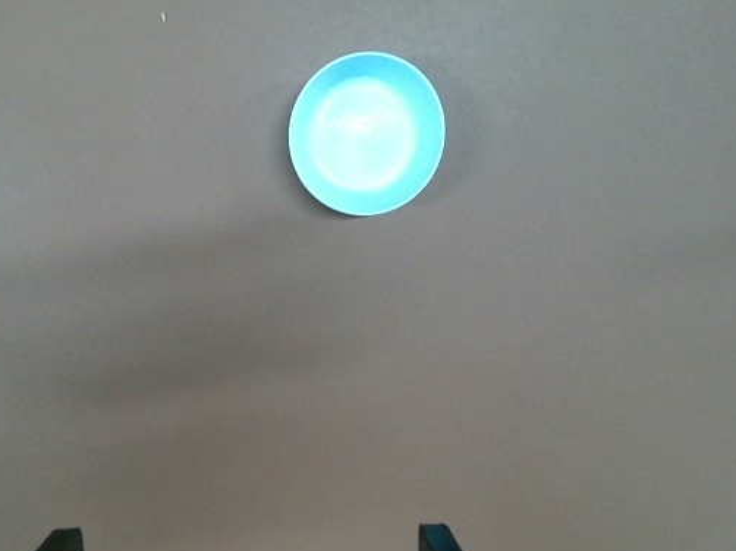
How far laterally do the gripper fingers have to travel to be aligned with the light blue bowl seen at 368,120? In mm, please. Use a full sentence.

The sideways correction needed to align the end effector with the light blue bowl seen at 368,120 is 78 mm to the right.

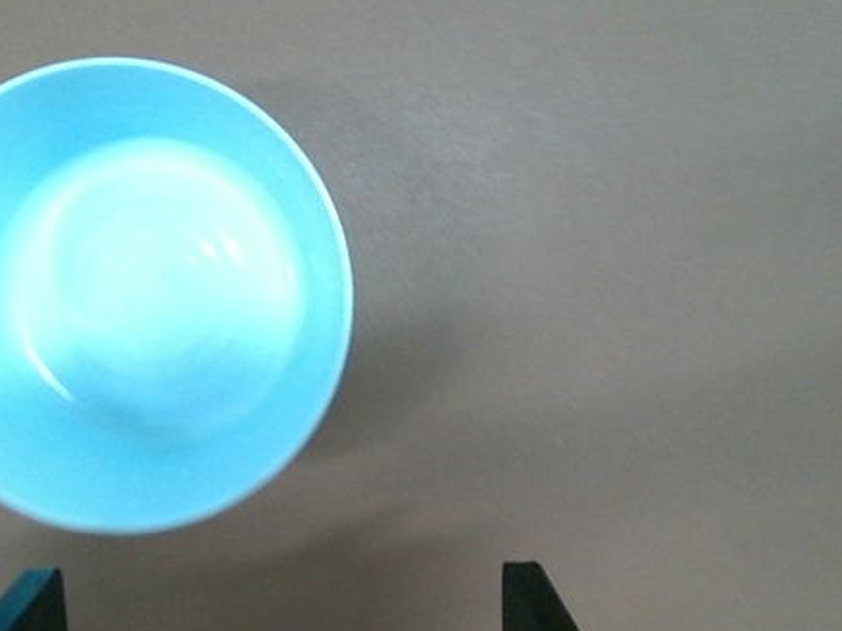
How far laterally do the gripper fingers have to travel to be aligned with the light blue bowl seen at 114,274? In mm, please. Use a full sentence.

The sideways correction needed to align the end effector with the light blue bowl seen at 114,274 is 58 mm to the left.

